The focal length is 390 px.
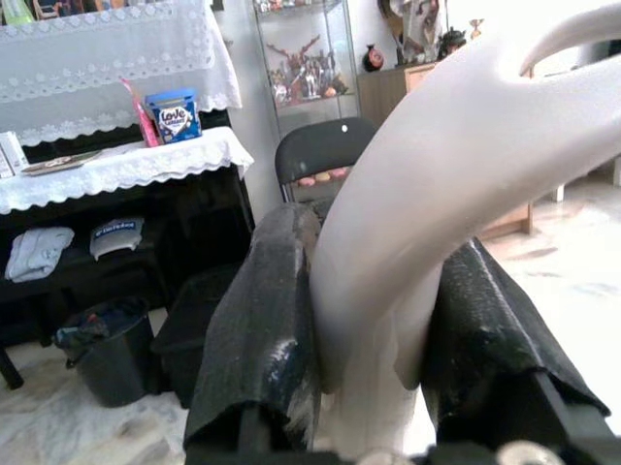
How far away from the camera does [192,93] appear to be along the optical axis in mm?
1279

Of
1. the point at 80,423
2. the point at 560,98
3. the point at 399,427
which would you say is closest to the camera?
the point at 560,98

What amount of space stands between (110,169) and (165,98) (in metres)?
0.30

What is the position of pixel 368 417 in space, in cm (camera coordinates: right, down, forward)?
(1.1, 3.7, 7.6)

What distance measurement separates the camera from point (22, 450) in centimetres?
110.9

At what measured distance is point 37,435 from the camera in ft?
3.78

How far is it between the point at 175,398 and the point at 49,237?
68.3 cm

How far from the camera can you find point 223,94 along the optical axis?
1463mm

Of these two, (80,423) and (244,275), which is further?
(80,423)

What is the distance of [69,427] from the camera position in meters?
1.15

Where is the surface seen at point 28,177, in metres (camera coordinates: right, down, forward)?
(-0.925, -0.166, 1.261)

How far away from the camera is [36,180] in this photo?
124.8 cm

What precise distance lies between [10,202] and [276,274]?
153.3 centimetres

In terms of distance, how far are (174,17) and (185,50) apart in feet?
0.37

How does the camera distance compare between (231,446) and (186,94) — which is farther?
(186,94)

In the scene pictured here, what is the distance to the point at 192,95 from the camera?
4.200 feet

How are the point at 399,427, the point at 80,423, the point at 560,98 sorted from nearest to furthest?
the point at 560,98, the point at 399,427, the point at 80,423

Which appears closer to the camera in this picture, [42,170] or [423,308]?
[423,308]

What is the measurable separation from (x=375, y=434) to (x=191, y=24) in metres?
1.57

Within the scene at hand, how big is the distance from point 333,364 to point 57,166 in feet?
4.83

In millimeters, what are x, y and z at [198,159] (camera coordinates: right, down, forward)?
(-379, -233, 1306)

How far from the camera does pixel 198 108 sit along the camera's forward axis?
1.44 meters

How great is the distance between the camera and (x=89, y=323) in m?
1.18
